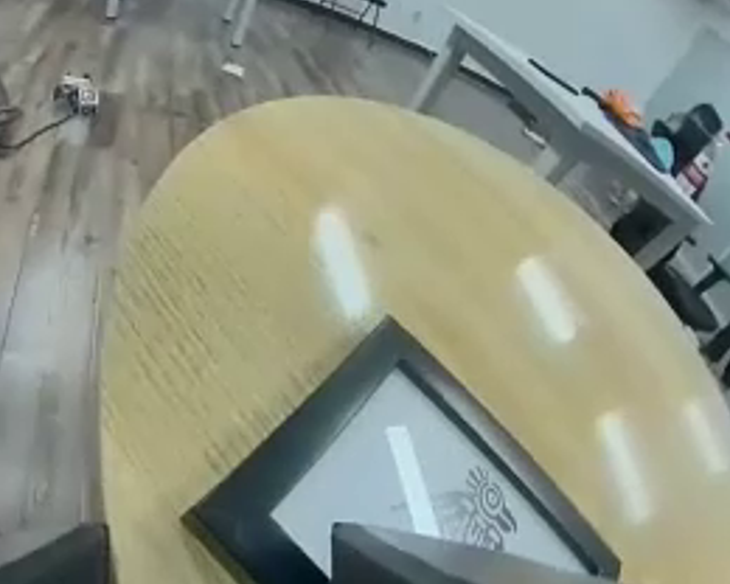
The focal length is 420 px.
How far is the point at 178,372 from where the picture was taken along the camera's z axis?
5.04 inches

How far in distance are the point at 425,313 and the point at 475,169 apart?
0.22 meters

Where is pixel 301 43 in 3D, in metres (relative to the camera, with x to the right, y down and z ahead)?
(-0.363, -1.814, 2.903)

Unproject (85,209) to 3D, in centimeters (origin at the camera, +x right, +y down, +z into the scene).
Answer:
(-76.2, -25.1, 100.8)

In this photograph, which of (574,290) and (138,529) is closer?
(138,529)

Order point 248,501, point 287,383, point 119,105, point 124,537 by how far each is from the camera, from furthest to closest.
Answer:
point 119,105 > point 287,383 > point 248,501 > point 124,537

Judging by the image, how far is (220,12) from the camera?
8.894ft

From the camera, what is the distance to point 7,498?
1.693 ft

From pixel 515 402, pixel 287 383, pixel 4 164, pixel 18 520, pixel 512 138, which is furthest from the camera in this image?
pixel 512 138

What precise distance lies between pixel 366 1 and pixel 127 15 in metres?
2.55

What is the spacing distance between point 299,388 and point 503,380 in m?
0.13

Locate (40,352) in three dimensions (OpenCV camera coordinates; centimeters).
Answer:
(-66.9, 12.4, 71.0)

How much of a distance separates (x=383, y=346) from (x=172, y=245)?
96 mm

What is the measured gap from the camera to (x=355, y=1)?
12.527 feet

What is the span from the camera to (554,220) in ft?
1.42

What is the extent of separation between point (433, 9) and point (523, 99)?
4004 millimetres

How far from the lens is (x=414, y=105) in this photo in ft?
4.21

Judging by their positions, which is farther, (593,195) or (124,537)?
(593,195)

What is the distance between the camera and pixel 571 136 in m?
0.85

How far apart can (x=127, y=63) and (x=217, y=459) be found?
2.17m

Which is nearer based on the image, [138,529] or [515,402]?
[138,529]

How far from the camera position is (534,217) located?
40.6 cm

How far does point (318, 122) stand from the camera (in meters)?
0.30
